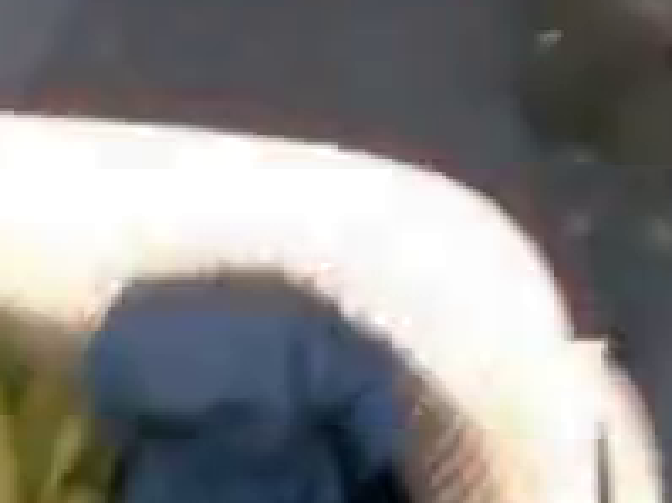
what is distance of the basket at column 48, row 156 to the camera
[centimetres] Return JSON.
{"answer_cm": 45.9}

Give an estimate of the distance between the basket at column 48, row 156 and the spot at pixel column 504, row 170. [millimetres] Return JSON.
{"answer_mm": 312}

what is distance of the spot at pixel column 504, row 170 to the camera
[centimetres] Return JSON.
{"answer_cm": 68.0}

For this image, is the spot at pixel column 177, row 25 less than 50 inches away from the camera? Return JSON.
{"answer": true}

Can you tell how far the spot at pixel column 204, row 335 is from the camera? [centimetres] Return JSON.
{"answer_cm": 50.6}

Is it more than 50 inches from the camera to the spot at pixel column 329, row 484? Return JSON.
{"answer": false}

